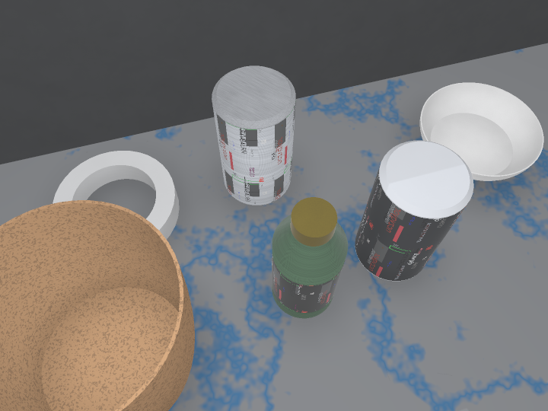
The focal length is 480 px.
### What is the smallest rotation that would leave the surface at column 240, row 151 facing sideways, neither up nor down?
~0 degrees

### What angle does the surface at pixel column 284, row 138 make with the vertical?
~0 degrees

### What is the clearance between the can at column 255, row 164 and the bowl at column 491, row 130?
~130mm

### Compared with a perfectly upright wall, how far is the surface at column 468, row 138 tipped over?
~90 degrees

